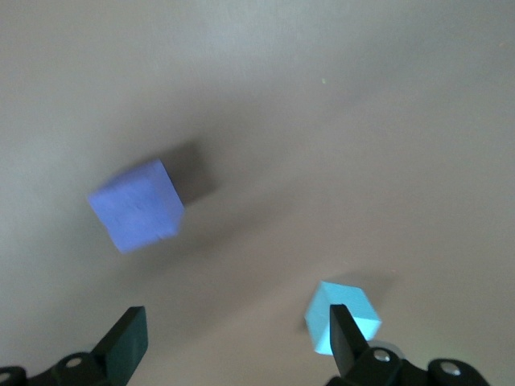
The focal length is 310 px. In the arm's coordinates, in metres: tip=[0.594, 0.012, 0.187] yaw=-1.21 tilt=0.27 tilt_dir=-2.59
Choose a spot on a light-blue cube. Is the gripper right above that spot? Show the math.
Light-blue cube: at (330, 293)
Where the gripper would land: (237, 184)
Offset right in the image ≈ 0.108 m
Offset up in the image ≈ -0.141 m
Image right, in the arm's axes = (cos(yaw), sin(yaw)) = (cos(-1.21), sin(-1.21)) = (0.353, -0.936)
Image up, in the arm's axes = (-sin(yaw), cos(yaw)) = (0.936, 0.353)
Move = offset right × image right + offset up × image up = 0.108 × (0.353, -0.936) + (-0.141) × (0.936, 0.353) = (-0.094, -0.151) m
Target = tip + move = (0.594, 0.012) + (-0.094, -0.151) = (0.500, -0.139) m
Length of the move = √((-0.094)² + (-0.151)²) = 0.178 m
Lined up (within 0.02 m)? 0.178 ≥ 0.02, so no
